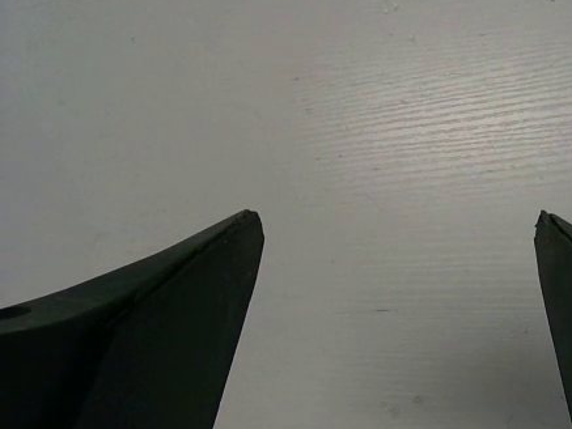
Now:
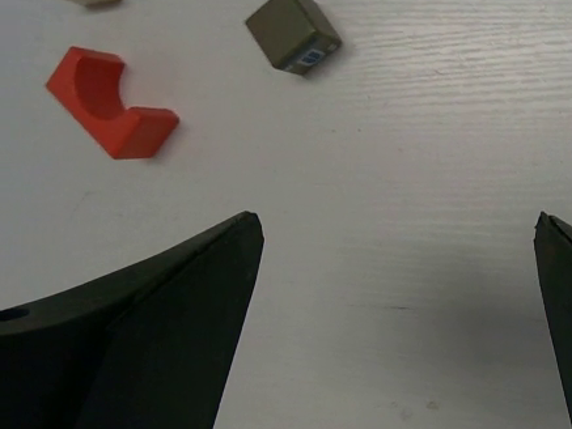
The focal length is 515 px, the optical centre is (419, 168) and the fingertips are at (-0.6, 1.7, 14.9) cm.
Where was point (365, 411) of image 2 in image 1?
[358, 413]
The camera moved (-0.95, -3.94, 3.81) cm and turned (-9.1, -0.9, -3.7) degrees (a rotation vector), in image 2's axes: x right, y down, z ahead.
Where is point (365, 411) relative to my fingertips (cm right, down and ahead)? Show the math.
Match in image 1: (358, 413)
Lens distortion: small
Corrected for the turn = (358, 413) rotated by (9.1, 0.9, 3.7) degrees = (357, 315)
Shift in y = 315 − 411 = -96 px
Pixels from centre = 315 − 168 = 147 px
Depth = (focal length × move down − pixels from centre × move ahead) ÷ shift = (515 × (-3.94) − 147 × 3.81) ÷ (-96) = (-2029.1 − 560.07) ÷ (-96) = -2589.17 ÷ (-96) = 27.0 cm
Right of the camera ≈ -2.8 cm
Down from the camera ≈ 12.9 cm
From the fingertips = (right, down, depth) − fingertips = (-2.8, 12.9, 27.0) − (-0.6, 1.7, 14.9) = (-2.2, 11.2, 12.1) cm
Is that point where the fingertips would close? no
